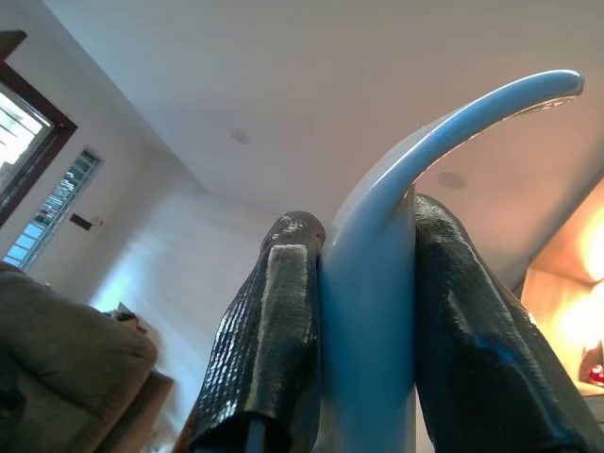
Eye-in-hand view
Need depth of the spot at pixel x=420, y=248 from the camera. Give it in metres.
About 0.072 m
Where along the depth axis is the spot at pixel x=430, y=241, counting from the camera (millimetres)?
About 70 mm
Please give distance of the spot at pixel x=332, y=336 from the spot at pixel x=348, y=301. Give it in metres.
About 0.007 m
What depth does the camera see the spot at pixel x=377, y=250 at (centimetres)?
About 6.9 cm
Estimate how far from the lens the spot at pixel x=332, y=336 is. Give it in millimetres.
About 71 mm
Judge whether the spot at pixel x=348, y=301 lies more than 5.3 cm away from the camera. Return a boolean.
True
